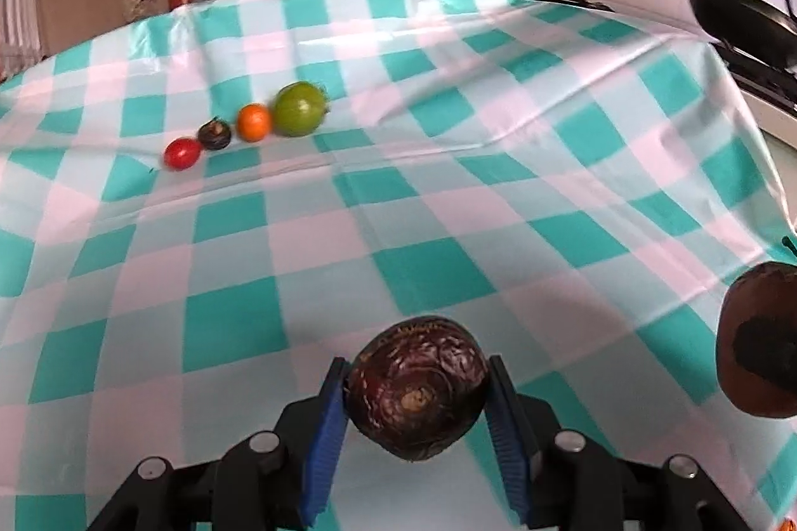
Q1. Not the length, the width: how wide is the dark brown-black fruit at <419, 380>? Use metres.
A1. 0.041 m.

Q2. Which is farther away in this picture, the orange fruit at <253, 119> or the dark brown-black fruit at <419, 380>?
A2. The orange fruit.

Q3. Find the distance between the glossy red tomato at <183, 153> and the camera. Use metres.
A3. 0.325 m.

